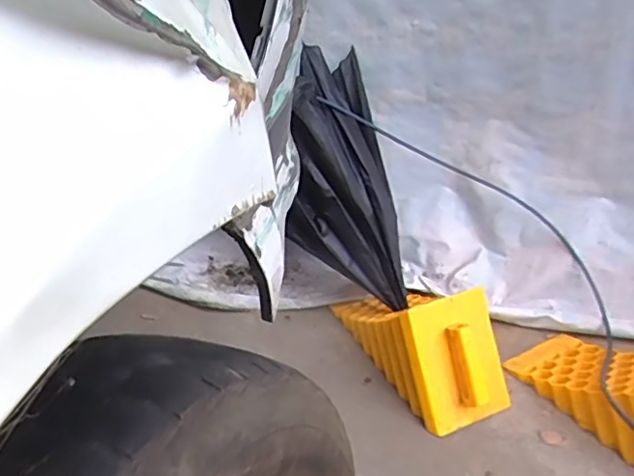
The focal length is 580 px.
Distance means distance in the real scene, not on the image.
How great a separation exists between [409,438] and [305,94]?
71.9 cm

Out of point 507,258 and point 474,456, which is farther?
point 507,258

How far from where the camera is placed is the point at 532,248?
142.8 cm

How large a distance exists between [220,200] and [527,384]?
45.04 inches

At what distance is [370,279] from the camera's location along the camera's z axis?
1279mm

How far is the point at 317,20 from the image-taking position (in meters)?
1.373

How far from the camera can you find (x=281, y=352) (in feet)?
4.247

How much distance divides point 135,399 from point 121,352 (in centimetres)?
6.1

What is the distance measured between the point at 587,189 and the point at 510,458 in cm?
69.6

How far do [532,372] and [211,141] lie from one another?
1175 millimetres

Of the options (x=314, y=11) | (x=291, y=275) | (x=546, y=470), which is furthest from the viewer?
(x=291, y=275)

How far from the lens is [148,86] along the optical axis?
0.592 ft

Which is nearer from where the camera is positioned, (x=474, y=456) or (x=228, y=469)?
(x=228, y=469)

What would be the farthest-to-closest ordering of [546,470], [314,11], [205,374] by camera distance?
1. [314,11]
2. [546,470]
3. [205,374]

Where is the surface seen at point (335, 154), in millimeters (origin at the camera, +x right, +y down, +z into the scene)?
(40, -176, 1222)

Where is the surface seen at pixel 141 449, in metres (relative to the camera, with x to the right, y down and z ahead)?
(-0.098, 0.118, 0.321)

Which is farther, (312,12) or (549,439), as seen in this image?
(312,12)

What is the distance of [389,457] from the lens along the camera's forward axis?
1.038 m

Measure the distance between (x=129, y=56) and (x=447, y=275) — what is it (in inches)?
54.06

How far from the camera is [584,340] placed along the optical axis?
130.1cm

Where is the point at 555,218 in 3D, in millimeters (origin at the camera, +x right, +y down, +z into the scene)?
(580, -48, 1405)

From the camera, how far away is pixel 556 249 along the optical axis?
4.628 feet

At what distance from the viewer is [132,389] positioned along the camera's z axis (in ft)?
1.195
